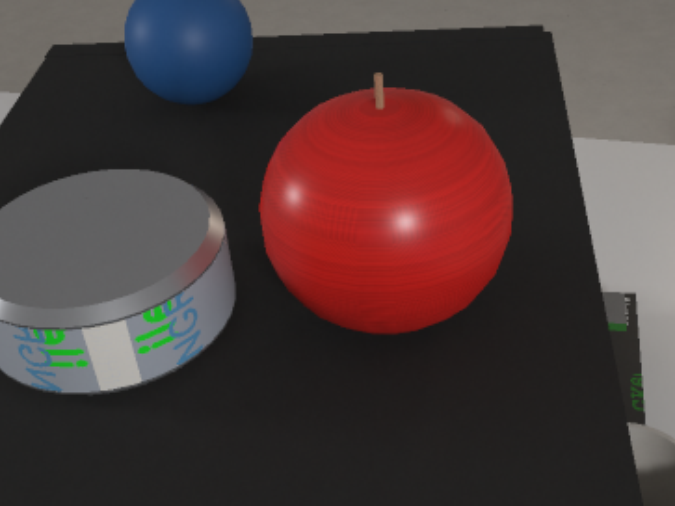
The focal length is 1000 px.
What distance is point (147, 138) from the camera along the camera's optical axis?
0.440 m

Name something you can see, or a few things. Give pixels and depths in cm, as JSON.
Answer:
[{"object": "ball", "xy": [188, 38], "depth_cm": 42.4}, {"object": "can", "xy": [101, 281], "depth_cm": 29.8}]

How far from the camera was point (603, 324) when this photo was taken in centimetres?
31.9

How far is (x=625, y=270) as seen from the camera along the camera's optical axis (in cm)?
81.2

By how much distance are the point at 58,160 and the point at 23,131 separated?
37mm

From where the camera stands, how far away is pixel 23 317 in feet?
0.955

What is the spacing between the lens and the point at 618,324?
70.4cm

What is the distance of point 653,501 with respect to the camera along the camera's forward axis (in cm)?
55.1

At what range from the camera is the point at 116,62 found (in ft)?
1.660

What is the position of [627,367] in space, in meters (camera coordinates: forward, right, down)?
(0.668, 0.194, 0.077)

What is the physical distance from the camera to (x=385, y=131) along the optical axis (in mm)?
285

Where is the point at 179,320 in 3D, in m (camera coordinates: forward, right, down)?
(0.303, -0.048, 0.021)
